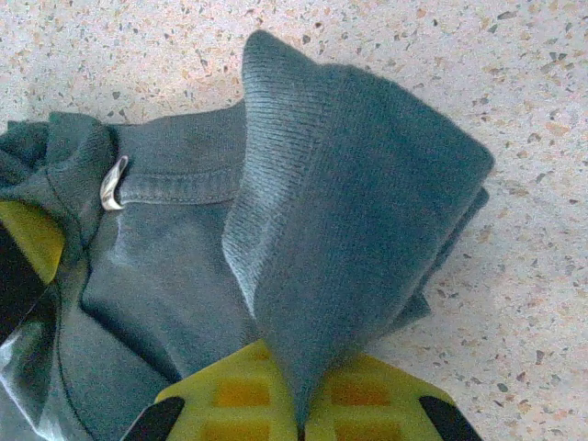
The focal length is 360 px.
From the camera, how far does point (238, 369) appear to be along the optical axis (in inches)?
2.90

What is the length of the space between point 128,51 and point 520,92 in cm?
15.8

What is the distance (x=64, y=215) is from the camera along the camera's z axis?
0.500 ft

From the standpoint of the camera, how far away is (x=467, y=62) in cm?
11.6

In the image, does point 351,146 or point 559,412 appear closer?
point 351,146

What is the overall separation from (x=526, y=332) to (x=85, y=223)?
0.175m

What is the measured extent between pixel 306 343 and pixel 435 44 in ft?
0.348

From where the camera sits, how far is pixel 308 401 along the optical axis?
62 millimetres

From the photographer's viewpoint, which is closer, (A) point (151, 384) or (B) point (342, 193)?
(B) point (342, 193)

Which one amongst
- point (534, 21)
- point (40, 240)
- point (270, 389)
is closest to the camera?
point (270, 389)

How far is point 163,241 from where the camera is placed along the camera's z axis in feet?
0.462

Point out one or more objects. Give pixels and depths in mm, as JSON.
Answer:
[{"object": "small pale tag", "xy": [112, 182], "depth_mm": 150}]

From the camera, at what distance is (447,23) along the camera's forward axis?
118mm

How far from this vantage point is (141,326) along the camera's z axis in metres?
0.148

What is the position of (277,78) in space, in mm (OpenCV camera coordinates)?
(-4, -32, 79)

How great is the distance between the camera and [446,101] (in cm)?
11.9

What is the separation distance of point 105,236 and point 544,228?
167mm

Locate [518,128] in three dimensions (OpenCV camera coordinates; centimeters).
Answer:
(7.1, -3.0, 11.3)
